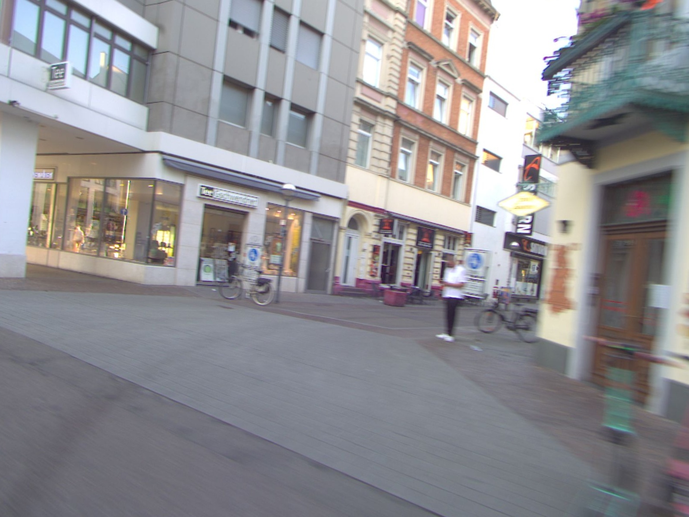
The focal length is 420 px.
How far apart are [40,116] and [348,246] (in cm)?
1261

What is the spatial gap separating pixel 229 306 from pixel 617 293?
29.0 feet

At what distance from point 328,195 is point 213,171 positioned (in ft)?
17.4

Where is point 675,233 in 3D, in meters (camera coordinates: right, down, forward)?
(4.18, -0.30, 5.47)

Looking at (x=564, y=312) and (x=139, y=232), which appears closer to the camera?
(x=564, y=312)

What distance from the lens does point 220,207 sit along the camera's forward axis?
15000 millimetres

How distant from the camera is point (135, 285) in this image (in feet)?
43.8

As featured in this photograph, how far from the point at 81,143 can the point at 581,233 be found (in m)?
14.2

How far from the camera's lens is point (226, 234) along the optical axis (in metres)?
20.9

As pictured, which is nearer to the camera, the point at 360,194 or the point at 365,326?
the point at 365,326

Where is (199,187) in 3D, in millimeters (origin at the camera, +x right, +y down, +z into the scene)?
(-4923, -2321, 14365)

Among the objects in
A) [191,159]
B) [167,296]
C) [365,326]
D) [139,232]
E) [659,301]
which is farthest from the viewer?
[139,232]

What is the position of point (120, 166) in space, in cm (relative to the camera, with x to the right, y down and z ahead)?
(-757, -299, 1428)

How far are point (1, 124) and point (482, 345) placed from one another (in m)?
13.3

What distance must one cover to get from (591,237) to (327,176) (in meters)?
12.7

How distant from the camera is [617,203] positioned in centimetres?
702

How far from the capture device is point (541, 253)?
32.8 metres

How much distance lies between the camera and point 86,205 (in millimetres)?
22511

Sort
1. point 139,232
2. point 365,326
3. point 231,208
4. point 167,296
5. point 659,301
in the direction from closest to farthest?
point 659,301, point 365,326, point 167,296, point 231,208, point 139,232

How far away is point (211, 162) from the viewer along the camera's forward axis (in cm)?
1461

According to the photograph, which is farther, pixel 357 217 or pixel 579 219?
pixel 357 217

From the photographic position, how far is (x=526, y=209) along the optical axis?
8.87m

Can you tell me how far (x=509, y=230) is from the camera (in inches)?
1141
